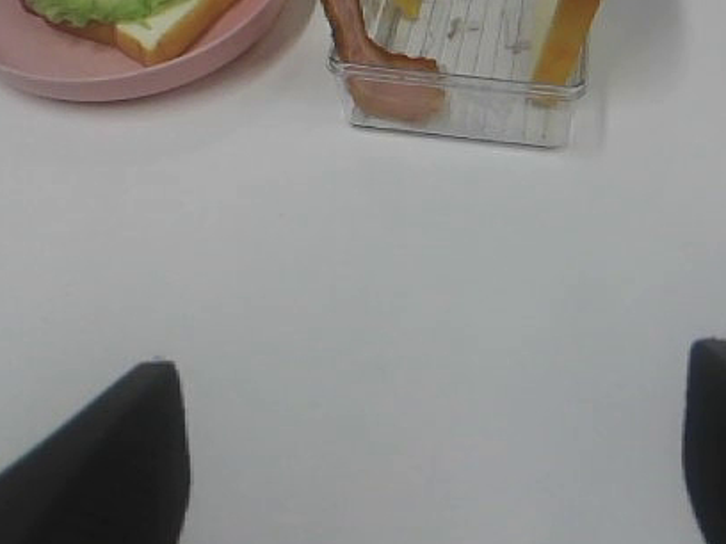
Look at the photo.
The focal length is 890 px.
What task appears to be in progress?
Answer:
A sandwich appears to be in the process of being assembled.
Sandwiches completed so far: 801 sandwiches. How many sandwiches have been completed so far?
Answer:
801 sandwiches.
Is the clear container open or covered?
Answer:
The clear container is open at the top.
camera to the spot at (x=328, y=367) distance pls
Give it in centimetres. Roughly is fine.
Answer:
40
Range to the spot at (x=152, y=528)? Give it in centimetres. Roughly is fine.
Answer:
11
Between the spot at (x=445, y=376) and the plate at (x=100, y=79), which is further from where the shot was taken?
Answer:
plate at (x=100, y=79)
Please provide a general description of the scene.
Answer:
A white work surface is viewed from above, with a pink plate at the upper left holding bread and green lettuce. A clear container near the top holds a strip that looks like bacon, a piece of bread and a small yellow item. Dark gripper fingers are visible at the lower left and right edges.
